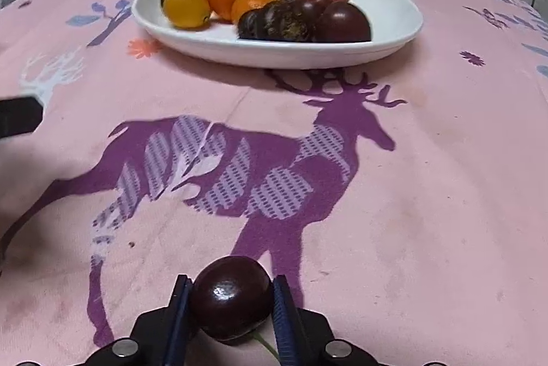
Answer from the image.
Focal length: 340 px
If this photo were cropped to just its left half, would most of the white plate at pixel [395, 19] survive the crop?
No
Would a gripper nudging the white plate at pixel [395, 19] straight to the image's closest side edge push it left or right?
Right
